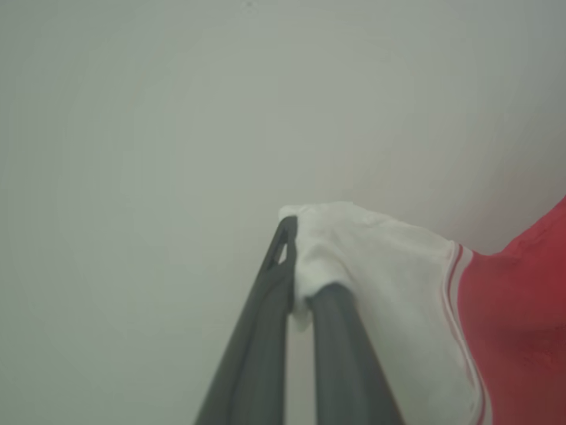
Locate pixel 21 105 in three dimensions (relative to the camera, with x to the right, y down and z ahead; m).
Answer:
(-0.269, -0.110, 0.309)

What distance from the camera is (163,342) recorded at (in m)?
0.38

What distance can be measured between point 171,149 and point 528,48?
1.531ft

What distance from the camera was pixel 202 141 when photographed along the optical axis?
336 millimetres

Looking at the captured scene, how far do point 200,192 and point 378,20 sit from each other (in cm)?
29.4

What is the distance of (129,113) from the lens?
322 mm

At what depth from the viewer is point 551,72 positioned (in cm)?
33.5

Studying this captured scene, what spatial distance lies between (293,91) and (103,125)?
0.21 meters

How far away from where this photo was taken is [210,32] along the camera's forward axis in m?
0.31

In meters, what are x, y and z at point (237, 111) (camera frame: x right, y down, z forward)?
(-0.051, -0.116, 0.334)

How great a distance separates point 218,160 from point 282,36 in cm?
15.9

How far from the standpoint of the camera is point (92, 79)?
1.024 ft

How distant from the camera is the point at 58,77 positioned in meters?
0.31

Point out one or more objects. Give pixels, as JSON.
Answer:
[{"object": "white sleeve", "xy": [385, 278]}, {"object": "garment", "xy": [556, 283]}]

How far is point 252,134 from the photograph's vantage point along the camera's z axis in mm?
341
